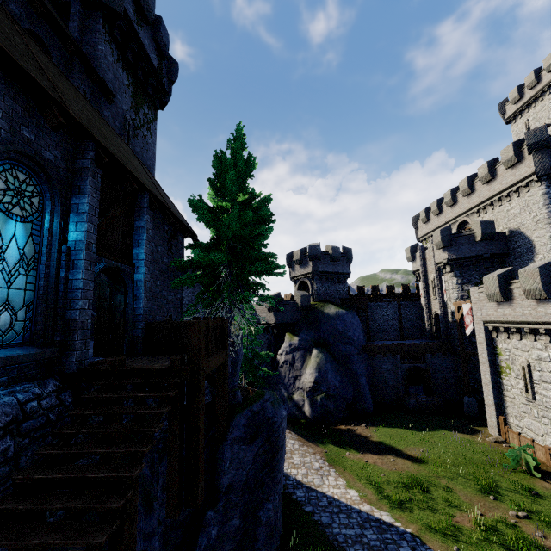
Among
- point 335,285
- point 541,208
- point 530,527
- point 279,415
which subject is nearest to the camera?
point 279,415

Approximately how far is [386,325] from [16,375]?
36.0 m

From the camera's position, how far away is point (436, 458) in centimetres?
1720

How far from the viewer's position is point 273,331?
106 ft

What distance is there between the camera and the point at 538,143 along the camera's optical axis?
22234 millimetres

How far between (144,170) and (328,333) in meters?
22.6

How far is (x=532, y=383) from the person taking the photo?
677 inches

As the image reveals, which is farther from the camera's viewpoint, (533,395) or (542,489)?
(533,395)

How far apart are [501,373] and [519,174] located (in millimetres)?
17277

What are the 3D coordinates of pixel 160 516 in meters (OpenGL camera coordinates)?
(-3.50, -7.32, -8.38)

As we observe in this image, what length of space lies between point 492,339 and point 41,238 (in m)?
26.2

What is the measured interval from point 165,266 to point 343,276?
25949mm

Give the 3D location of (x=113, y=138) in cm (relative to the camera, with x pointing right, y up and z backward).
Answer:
(-597, 505, -1014)

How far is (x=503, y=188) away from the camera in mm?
25938

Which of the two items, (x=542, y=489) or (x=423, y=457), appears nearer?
(x=542, y=489)

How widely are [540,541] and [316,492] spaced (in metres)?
9.11

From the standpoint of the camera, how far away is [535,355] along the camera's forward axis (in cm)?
1702

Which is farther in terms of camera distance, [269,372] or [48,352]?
[269,372]

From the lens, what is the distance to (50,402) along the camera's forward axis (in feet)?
18.4

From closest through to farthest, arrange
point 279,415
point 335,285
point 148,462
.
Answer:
point 148,462 → point 279,415 → point 335,285

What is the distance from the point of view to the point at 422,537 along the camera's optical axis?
11344 millimetres

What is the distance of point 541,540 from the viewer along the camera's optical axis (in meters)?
11.0

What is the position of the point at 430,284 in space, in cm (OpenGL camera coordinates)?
(1816, -106, -3238)
